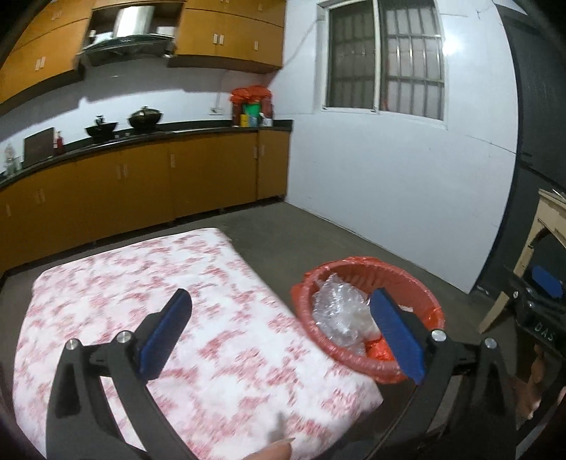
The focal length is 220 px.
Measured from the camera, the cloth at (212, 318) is 0.30 meters away.
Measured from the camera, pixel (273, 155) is 1.99 meters away.
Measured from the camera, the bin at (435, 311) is 0.32 meters away.
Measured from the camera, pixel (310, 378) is 0.23 meters away.
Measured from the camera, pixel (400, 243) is 1.41 meters away.
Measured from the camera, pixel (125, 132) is 1.28 meters away.
